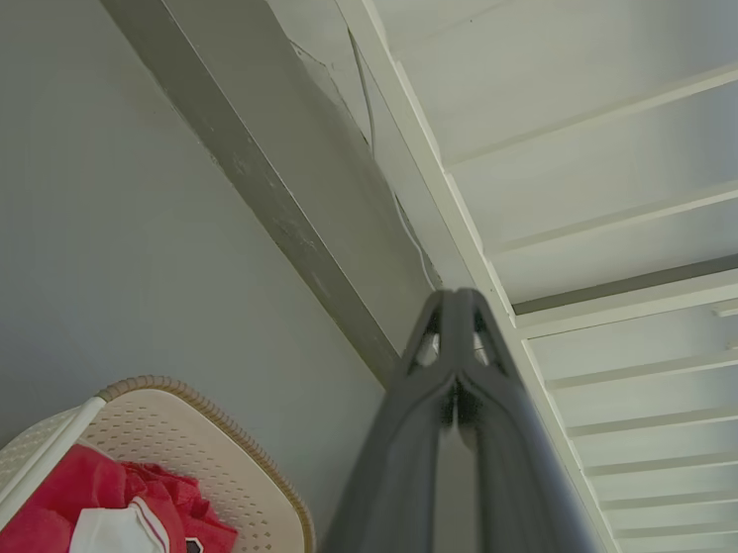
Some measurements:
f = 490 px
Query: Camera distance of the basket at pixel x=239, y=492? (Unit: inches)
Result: ~19.8 inches
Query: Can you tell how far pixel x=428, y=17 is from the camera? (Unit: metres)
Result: ~0.849 metres
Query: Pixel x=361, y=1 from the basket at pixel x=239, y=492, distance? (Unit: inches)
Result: ~24.4 inches
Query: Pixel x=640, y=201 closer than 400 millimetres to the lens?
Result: no
